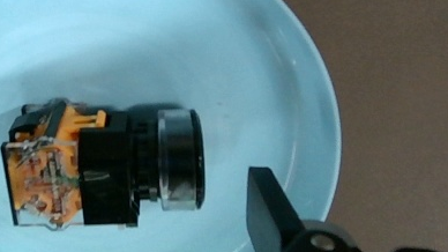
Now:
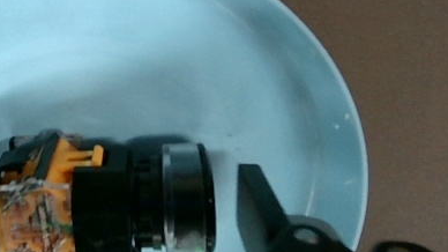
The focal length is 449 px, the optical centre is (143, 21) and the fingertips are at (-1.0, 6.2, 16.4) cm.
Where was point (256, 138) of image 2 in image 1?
[243, 107]
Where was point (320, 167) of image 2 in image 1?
[299, 134]
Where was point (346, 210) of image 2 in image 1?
[322, 173]
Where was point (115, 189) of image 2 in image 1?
[116, 147]
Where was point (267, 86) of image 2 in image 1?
[253, 60]
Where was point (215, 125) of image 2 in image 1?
[206, 94]
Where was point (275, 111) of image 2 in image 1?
[260, 83]
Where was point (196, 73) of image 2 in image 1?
[190, 47]
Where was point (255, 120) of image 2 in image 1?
[242, 91]
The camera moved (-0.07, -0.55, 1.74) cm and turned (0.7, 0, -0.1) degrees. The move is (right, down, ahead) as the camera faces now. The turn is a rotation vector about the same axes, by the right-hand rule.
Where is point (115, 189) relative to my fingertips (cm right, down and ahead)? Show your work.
Match in image 1: (116, 147)
Lens distortion: small
Corrected for the turn = (116, 147) rotated by (-0.7, 0, 0.1) degrees = (116, 153)
Parallax in y = 153 - 189 = -36 px
Pixels from centre = 153 - 21 = 132 px
Depth = (focal length × move down - pixels from centre × move ahead) / parallax = (449 × (-0.55) - 132 × 1.74) / (-36) = (-246.95 - 229.68) / (-36) = -476.63 / (-36) = 13.2 cm
Right of the camera = (x - centre x) × depth / focal length = (115 - 143) × 13.2 / 449 = -0.8 cm
Down from the camera = (y - centre y) × depth / focal length = (189 - 21) × 13.2 / 449 = 4.9 cm
From the fingertips = (right, down, depth) - fingertips = (-0.8, 4.9, 13.2) - (-1.0, 6.2, 16.4) = (0.2, -1.3, -3.2) cm
Between the fingers? maybe
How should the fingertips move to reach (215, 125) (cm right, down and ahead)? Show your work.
Match in image 1: (206, 94)
Lens distortion: small
Corrected for the turn = (206, 94) rotated by (-0.7, 0, 0.1) degrees = (206, 100)
Parallax in y = 100 - 125 = -25 px
Pixels from centre = 100 - 21 = 79 px
Depth = (focal length × move down - pixels from centre × move ahead) / parallax = (449 × (-0.55) - 79 × 1.74) / (-25) = (-246.95 - 137.46) / (-25) = -384.41 / (-25) = 15.4 cm
Right of the camera = (x - centre x) × depth / focal length = (215 - 143) × 15.4 / 449 = 2.5 cm
Down from the camera = (y - centre y) × depth / focal length = (125 - 21) × 15.4 / 449 = 3.6 cm
From the fingertips = (right, down, depth) - fingertips = (2.5, 3.6, 15.4) - (-1.0, 6.2, 16.4) = (3.5, -2.6, -1.0) cm
Between the fingers? no
